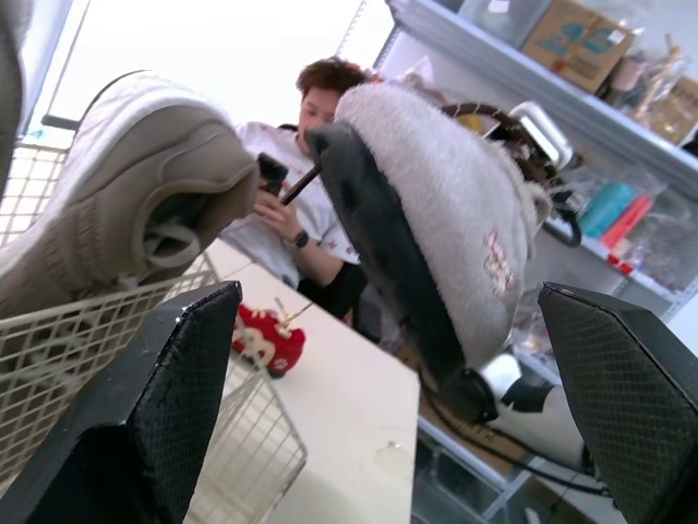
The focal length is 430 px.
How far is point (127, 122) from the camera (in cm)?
21.9
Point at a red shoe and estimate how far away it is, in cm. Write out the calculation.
Location: (269, 341)
Edge pixels: (245, 326), (297, 360)
Span in the image = sqrt((297 - 245)^2 + (360 - 326)^2) = 62 px
True span ≈ 8.0 cm
Distance = focal length * true span / span in the image = 430 * 8.0 / 62 = 55.5 cm
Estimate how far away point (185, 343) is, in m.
0.070
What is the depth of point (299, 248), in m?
1.011
